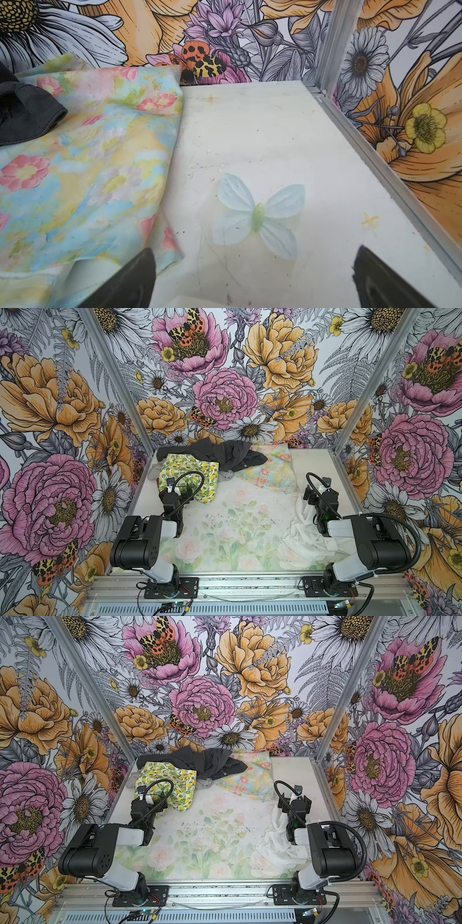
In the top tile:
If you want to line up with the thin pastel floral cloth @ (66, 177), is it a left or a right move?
left
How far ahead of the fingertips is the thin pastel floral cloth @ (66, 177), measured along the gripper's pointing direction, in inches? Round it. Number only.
5
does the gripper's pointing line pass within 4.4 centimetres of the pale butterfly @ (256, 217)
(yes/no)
No
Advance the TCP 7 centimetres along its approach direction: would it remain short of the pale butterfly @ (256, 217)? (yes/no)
Yes
